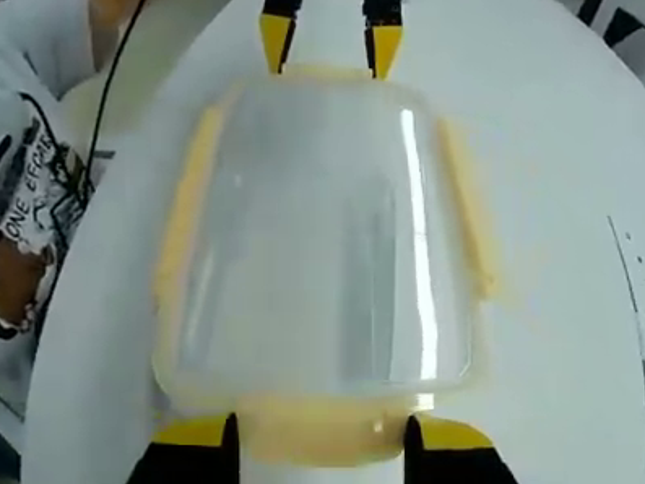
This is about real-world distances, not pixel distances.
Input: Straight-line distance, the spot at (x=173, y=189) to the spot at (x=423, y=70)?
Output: Roughly 35.6 centimeters in a straight line.
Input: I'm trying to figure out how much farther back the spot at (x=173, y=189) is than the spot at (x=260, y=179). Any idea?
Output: The spot at (x=173, y=189) is 4.7 centimeters farther back.
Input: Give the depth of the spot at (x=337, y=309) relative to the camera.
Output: Close to 21.0 centimeters.
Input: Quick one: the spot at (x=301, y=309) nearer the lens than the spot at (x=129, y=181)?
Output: Yes.
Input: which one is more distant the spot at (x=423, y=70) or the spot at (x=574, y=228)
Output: Probably the spot at (x=423, y=70).
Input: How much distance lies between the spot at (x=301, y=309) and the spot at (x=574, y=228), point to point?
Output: It comes to 30.2 centimeters.
